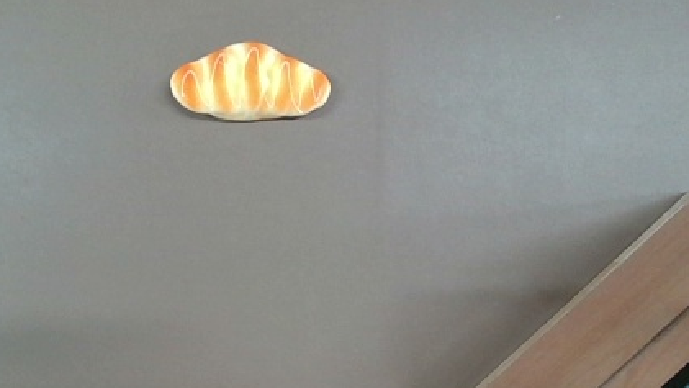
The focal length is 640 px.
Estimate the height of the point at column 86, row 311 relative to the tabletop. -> ~0.0 inches.
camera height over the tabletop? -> ~22.0 inches.
